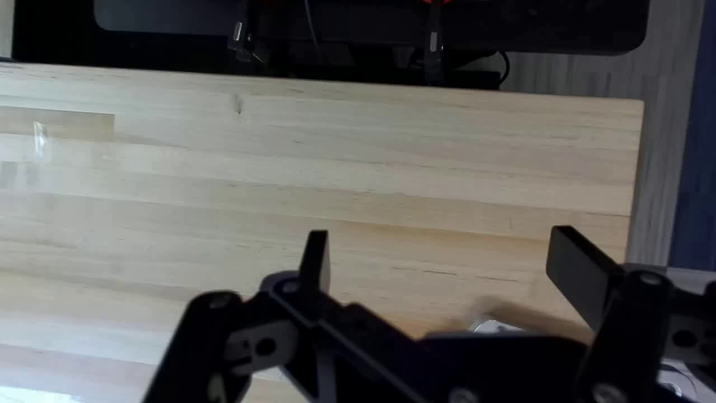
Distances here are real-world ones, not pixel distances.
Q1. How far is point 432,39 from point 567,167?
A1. 206 mm

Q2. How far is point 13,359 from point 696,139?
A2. 1511 mm

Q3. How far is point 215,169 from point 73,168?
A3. 187 mm

